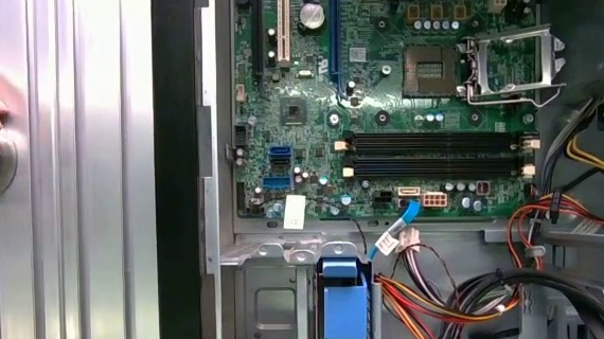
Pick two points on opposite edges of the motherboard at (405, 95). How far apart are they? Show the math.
Physical size ≈ 23.1 cm
Opposite edges: (234, 95), (529, 95)
Apparent size = 529 - 234 = 295 px
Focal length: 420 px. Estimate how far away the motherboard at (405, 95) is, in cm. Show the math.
Depth = focal length * physical size / apparent size = 420 * 23.1 / 295 = 32.9 cm
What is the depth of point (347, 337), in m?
0.203
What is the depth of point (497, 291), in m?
0.334
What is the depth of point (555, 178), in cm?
34.7
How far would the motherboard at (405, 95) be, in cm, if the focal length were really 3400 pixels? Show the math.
Depth = focal length * physical size / apparent size = 3400 * 23.1 / 295 = 266.2 cm
